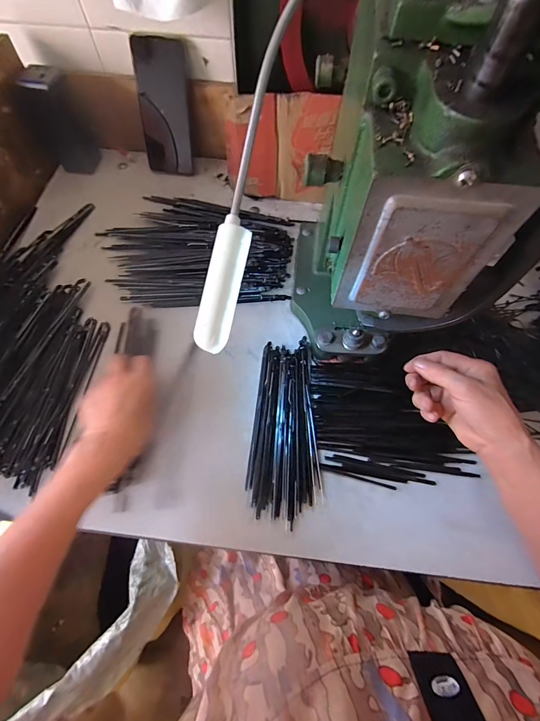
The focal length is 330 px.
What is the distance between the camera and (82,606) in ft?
2.18

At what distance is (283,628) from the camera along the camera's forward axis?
0.23 meters

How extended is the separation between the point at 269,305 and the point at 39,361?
291mm

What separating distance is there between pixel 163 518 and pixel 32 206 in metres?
0.51

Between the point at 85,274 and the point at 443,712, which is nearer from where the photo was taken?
the point at 443,712

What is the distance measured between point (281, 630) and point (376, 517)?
156 millimetres

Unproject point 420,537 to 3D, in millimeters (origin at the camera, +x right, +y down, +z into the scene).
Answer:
(154, 181, 336)

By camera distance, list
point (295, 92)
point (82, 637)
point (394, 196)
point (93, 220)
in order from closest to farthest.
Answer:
point (394, 196)
point (295, 92)
point (93, 220)
point (82, 637)

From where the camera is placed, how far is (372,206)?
182 millimetres

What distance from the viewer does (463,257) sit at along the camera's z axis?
20.3cm

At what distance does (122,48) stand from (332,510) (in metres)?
0.66

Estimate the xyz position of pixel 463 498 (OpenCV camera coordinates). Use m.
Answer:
(0.203, 0.145, 0.343)

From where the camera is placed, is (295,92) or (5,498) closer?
(5,498)

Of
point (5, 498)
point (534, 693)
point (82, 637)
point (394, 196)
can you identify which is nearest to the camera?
point (394, 196)

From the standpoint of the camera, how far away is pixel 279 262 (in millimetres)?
461

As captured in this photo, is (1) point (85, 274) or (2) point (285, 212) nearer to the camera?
(1) point (85, 274)

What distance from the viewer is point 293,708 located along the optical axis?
18.3cm

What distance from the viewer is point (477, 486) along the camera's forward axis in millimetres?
351

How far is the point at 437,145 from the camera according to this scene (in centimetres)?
16.3

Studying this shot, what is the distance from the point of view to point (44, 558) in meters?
0.24

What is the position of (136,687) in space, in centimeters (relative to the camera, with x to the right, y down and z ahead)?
(-25.5, 62.5, 62.5)

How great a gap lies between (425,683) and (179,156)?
67.6cm

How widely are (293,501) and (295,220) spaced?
1.299 feet
